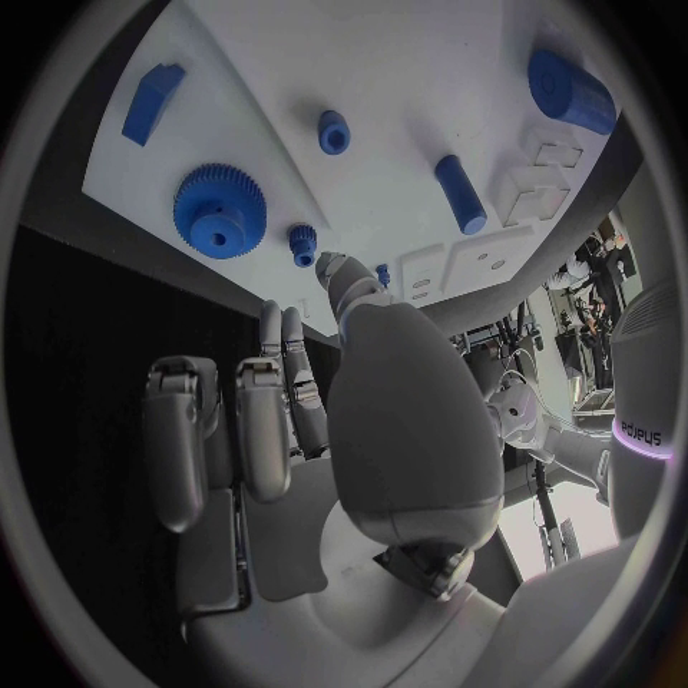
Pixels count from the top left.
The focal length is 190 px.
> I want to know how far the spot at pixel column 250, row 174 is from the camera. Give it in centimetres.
8.9 centimeters.
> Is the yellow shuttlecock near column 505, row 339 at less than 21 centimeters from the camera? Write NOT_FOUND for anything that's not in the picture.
NOT_FOUND
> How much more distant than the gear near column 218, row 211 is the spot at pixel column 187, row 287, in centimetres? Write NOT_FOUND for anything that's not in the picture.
7.3 centimeters.
